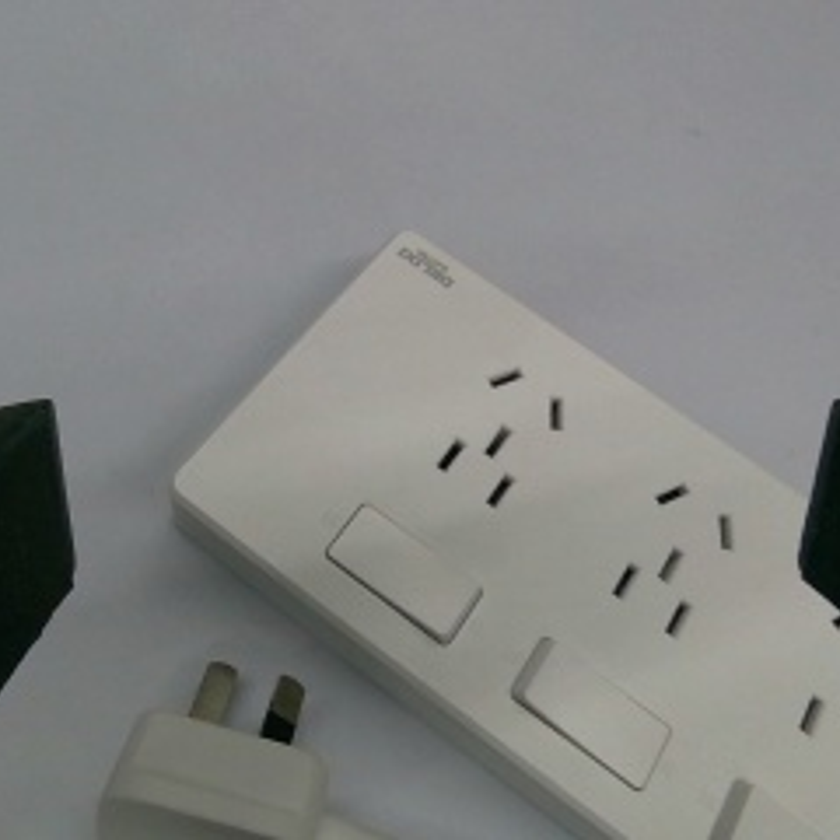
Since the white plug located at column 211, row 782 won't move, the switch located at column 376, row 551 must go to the left in the image to meet it.
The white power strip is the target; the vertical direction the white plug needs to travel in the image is up.
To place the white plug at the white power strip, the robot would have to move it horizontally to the right in the image.
